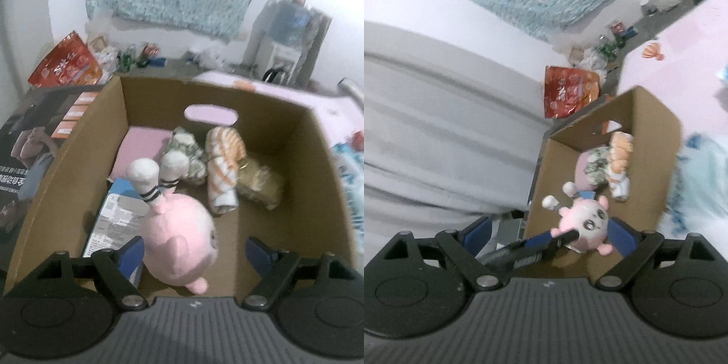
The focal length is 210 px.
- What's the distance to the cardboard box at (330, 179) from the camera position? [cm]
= 19.2
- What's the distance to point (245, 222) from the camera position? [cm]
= 25.7
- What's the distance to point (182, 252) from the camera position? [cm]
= 15.4
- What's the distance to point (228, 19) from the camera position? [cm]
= 126.5
